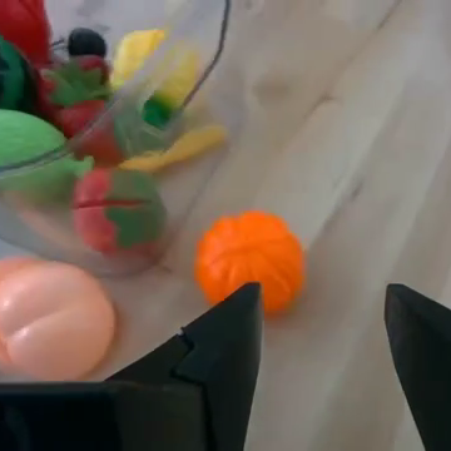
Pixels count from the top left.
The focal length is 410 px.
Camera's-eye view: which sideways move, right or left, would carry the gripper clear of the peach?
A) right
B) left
A
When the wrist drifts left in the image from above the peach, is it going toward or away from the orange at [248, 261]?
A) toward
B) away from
B
